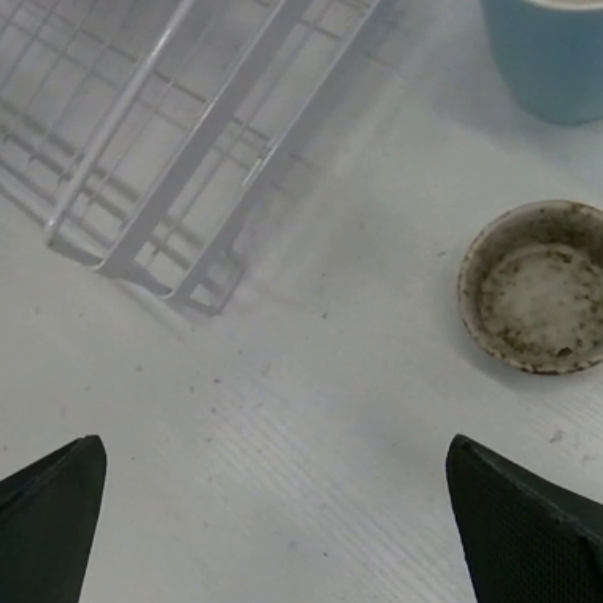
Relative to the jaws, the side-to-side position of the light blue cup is 106 mm right.
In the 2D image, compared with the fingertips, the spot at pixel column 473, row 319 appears higher.
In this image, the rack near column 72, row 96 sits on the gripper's left.
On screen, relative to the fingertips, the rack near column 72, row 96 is higher.
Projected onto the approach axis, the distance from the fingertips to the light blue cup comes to 140 mm.
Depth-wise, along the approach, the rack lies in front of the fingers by 310 mm.
